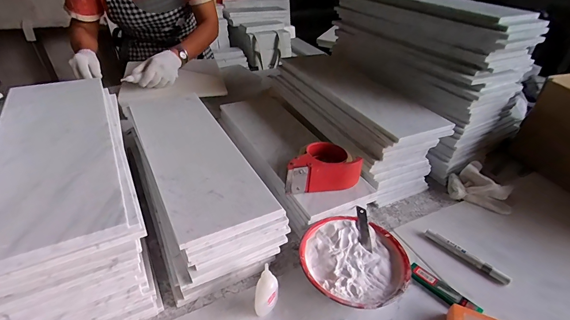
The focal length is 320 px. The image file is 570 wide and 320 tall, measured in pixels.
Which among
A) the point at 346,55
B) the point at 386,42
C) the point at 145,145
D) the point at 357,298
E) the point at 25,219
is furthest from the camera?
the point at 346,55

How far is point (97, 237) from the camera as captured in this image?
336 mm

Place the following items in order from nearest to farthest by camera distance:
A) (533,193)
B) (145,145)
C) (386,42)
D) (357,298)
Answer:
(357,298) < (145,145) < (533,193) < (386,42)

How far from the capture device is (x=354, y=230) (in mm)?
542

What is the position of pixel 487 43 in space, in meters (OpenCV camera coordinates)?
(0.389, -0.224, 0.608)

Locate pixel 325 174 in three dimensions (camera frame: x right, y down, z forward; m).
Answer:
(0.074, 0.026, 0.569)

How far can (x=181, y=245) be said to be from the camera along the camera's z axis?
41.0 centimetres

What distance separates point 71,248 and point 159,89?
69.5 cm

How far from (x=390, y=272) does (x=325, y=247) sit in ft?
0.352

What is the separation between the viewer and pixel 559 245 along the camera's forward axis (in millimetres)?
602

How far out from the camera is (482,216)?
637 mm

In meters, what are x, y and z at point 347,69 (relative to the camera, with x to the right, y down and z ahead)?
(0.174, -0.253, 0.886)

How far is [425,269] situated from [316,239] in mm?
193

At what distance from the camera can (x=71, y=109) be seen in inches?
20.52

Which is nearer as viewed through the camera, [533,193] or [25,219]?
[25,219]

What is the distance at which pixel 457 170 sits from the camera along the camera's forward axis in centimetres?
72.9

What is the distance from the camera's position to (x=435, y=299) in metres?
0.492

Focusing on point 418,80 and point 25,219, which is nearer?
point 25,219

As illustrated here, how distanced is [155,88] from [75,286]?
0.690 m

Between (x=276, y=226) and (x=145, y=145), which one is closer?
(x=276, y=226)

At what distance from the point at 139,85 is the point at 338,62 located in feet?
1.932

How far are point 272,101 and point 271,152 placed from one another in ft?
0.792

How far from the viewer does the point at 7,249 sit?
312 mm
